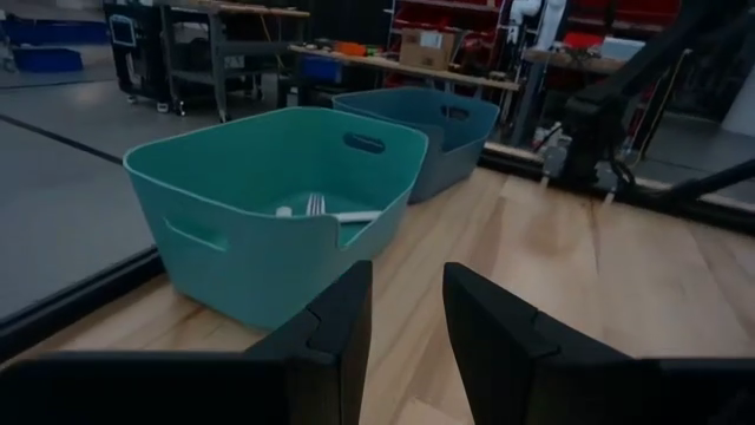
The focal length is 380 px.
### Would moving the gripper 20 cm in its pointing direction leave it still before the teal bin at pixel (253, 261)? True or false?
false

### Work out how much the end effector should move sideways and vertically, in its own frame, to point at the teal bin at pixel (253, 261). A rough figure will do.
left by 10 cm; down by 6 cm

